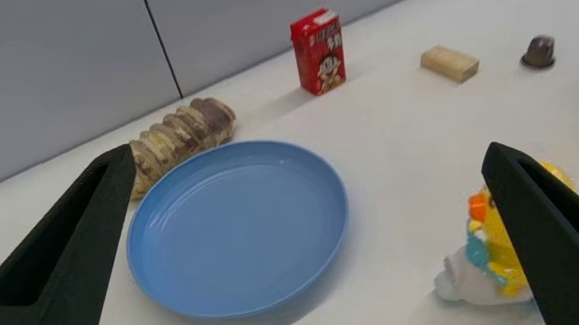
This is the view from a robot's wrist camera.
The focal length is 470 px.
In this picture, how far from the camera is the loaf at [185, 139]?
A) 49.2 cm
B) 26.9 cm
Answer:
A) 49.2 cm
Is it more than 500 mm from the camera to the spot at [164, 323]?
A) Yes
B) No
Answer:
B) No
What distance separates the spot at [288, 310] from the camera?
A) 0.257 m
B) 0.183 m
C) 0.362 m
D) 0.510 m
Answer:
C) 0.362 m
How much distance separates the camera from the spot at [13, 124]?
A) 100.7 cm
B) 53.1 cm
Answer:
B) 53.1 cm
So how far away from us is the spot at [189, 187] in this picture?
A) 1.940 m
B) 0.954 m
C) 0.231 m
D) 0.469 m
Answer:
D) 0.469 m
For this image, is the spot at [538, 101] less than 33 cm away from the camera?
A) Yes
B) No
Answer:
B) No
